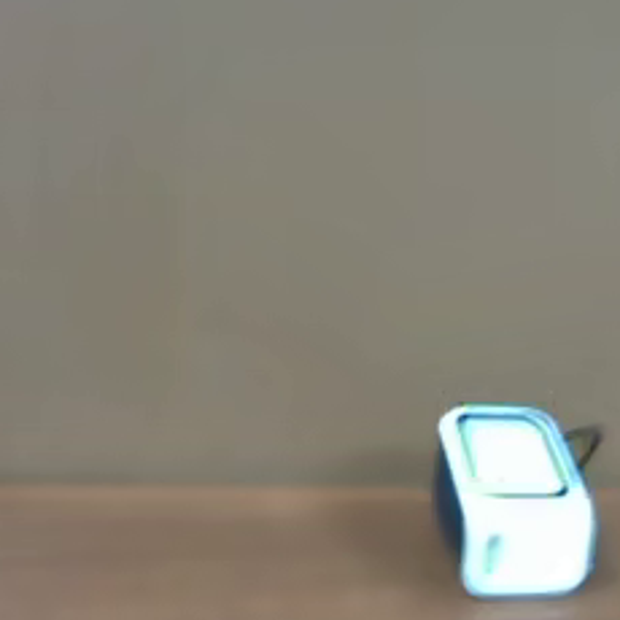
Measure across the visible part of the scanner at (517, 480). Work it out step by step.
True span ≈ 14.3 cm
Edge pixels: (512, 596), (521, 404)
Apparent span = √((521 - 512)² + (596 - 404)²) = 192 px
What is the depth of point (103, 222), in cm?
59.7
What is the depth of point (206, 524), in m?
0.621
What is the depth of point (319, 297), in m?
0.652
